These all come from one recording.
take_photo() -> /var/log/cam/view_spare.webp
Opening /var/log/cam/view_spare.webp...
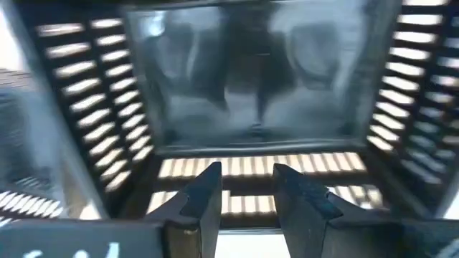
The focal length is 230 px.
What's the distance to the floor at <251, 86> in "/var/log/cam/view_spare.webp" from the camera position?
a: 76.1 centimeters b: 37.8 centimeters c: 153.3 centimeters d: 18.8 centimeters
d

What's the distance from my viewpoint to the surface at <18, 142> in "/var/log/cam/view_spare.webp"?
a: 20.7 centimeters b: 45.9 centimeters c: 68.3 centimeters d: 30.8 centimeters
a

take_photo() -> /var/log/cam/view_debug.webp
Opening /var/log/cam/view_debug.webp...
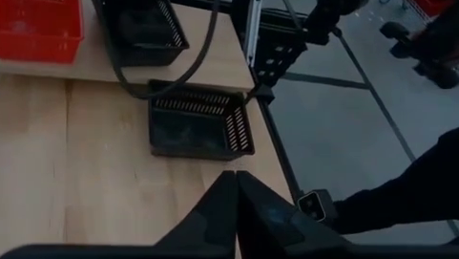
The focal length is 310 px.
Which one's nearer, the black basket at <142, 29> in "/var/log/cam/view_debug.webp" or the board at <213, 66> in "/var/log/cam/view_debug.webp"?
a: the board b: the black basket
b

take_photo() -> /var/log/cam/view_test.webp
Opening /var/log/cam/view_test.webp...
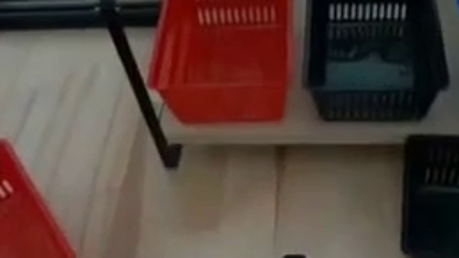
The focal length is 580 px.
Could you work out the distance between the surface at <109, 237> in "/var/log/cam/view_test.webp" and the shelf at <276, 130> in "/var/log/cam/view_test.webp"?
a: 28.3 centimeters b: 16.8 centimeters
b

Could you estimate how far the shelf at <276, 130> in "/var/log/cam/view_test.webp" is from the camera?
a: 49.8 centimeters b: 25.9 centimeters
a

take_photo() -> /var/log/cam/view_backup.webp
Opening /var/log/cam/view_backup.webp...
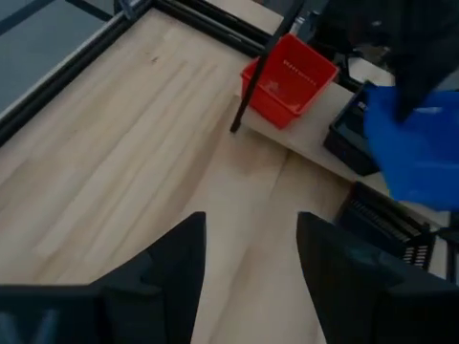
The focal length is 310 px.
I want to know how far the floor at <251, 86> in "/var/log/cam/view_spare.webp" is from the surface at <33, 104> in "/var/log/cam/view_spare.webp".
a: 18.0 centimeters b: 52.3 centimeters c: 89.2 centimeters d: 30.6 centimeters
a

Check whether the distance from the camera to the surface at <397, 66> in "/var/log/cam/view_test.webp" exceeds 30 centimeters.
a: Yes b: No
a

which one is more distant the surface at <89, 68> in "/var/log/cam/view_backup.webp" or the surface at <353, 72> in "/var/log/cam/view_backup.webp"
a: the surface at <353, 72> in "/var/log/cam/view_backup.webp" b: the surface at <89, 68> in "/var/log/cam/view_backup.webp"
a

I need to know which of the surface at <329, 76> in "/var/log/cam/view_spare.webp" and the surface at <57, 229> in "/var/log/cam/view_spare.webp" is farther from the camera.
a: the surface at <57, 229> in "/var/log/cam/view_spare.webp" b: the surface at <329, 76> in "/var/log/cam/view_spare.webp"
b

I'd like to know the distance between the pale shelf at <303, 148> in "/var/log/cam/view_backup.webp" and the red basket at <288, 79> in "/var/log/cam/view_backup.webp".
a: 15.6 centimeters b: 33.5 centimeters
a

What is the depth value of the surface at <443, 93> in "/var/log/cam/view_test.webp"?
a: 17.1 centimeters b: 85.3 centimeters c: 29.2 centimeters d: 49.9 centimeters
d

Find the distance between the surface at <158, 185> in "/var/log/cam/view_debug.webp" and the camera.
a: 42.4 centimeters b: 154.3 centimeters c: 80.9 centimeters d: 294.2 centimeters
a

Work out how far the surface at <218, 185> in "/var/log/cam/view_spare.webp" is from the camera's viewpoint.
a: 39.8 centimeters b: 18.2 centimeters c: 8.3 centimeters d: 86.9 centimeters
c

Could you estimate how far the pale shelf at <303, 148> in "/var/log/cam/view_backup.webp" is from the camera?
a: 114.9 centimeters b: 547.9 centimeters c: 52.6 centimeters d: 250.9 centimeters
c

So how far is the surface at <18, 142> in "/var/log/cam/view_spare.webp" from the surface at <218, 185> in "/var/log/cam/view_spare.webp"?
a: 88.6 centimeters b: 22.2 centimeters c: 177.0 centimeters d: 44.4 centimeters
b

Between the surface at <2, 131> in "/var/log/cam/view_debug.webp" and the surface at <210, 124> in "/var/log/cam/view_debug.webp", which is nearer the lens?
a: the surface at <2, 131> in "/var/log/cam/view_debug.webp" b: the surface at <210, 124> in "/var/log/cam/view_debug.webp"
a

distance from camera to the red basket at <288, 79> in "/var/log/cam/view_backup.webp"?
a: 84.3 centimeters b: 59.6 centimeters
b

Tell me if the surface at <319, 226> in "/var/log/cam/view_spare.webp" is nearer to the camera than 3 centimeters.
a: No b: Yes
a

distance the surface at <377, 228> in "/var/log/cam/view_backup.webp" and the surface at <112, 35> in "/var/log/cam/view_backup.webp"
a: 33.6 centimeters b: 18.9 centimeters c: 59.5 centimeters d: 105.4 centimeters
c

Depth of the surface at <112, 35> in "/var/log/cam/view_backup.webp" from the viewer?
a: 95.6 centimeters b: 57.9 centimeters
b

